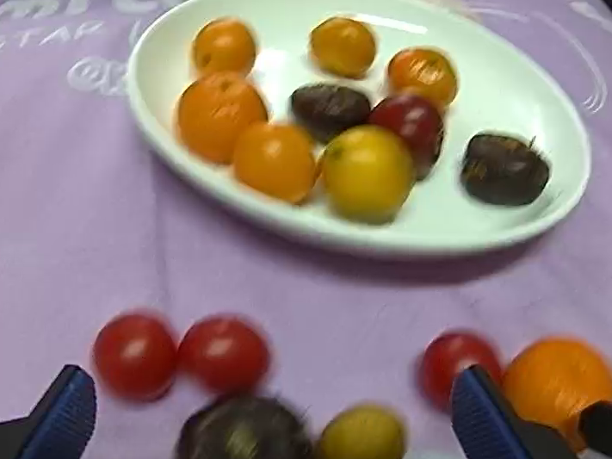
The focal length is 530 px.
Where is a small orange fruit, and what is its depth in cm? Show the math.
Position in the image: (273, 157)
Edges: (235, 145), (316, 171)
Size in pixels = √((316 − 235)² + (171 − 145)²) = 85 px
Real size ≈ 3.5 cm
Depth = focal length × real size ÷ size in pixels = 530 × 3.5 ÷ 85 = 21.8 cm
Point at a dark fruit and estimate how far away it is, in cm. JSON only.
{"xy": [503, 169], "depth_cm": 23.2}
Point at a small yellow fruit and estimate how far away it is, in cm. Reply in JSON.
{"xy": [364, 441], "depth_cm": 14.8}
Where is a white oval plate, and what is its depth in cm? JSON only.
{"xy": [503, 91], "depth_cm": 31.4}
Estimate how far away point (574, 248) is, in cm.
24.2
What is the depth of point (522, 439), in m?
0.085
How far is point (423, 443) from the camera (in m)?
0.170
